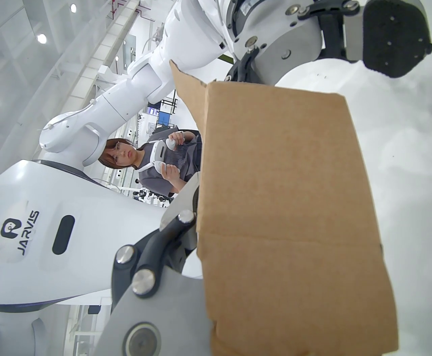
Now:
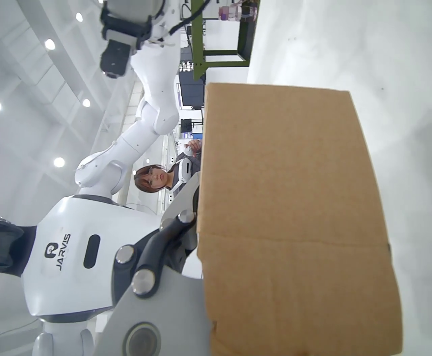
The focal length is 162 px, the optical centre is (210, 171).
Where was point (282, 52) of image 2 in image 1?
[307, 83]
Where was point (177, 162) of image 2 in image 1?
[151, 142]
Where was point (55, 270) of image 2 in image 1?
[16, 254]
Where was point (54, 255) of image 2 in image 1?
[15, 235]
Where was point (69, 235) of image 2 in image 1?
[36, 212]
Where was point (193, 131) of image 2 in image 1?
[161, 109]
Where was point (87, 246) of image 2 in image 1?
[59, 229]
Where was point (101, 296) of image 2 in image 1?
[70, 286]
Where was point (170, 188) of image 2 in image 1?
[136, 167]
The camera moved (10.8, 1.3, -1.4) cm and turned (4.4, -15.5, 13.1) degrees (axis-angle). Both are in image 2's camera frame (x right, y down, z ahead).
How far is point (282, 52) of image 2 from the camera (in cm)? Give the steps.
Same point in image 1: (307, 83)
Lens distortion: too large to triangulate
Depth ~ 30.3 cm
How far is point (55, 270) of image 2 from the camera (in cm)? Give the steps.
Same point in image 1: (16, 254)
Lens distortion: too large to triangulate
Depth ~ 29.6 cm
